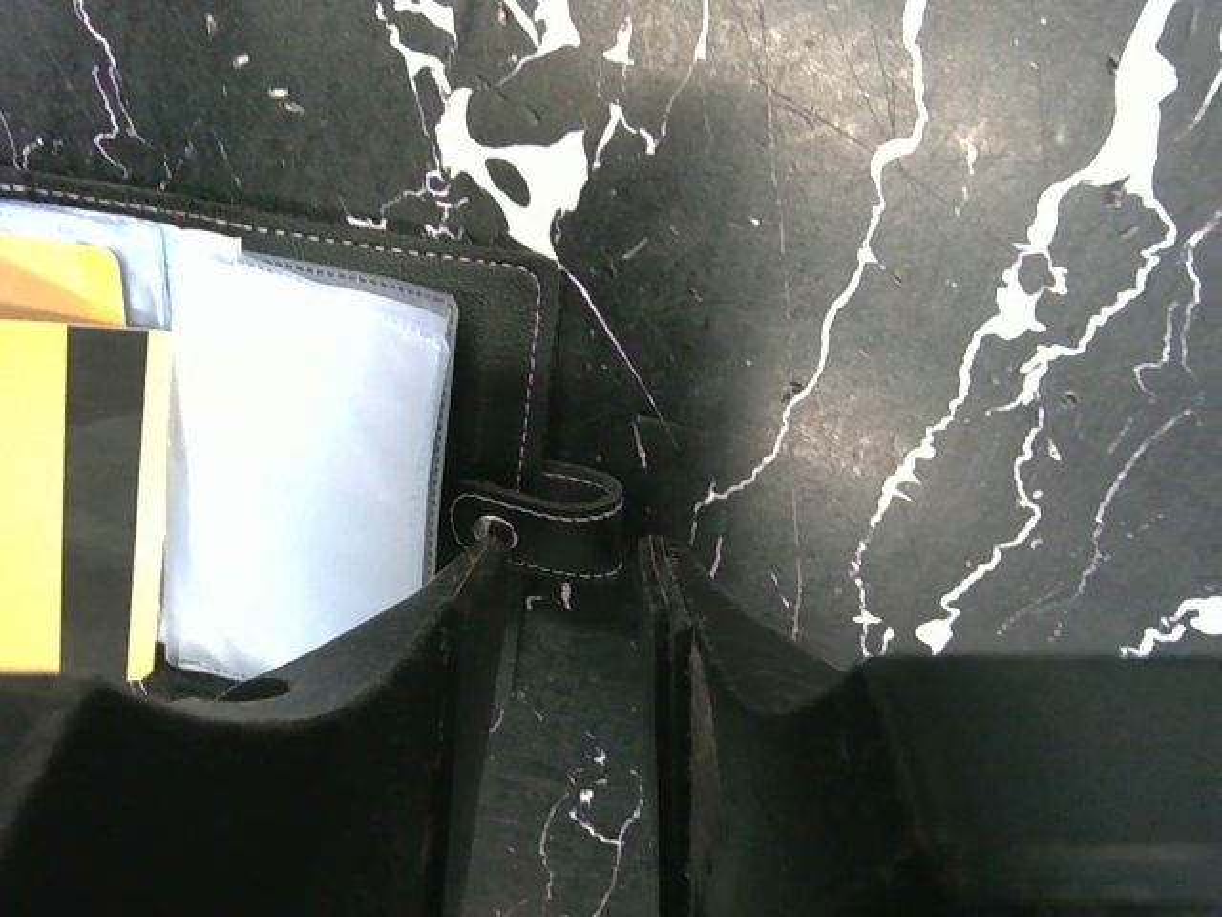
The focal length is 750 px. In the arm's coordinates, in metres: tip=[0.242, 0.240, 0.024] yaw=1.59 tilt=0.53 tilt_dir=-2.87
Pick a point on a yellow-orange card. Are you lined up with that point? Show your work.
Yellow-orange card: pixel (52, 281)
Spot straight below the gripper: (575, 538)
Error right in the image ≈ -0.094 m
Error up in the image ≈ 0.051 m
Image right, in the arm's axes = (cos(yaw), sin(yaw)) = (cos(1.59), sin(1.59)) = (-0.019, 1.000)
Image up, in the arm's axes = (-sin(yaw), cos(yaw)) = (-1.000, -0.019)
Move = error right × image right + error up × image up = -0.094 × (-0.019, 1.000) + 0.051 × (-1.000, -0.019) = (-0.049, -0.095) m
Target = tip + move = (0.242, 0.240) + (-0.049, -0.095) = (0.193, 0.145) m
Distance to move = √((-0.049)² + (-0.095)²) = 0.107 m
Lined up (within 0.02 m)? 0.107 ≥ 0.02, so no
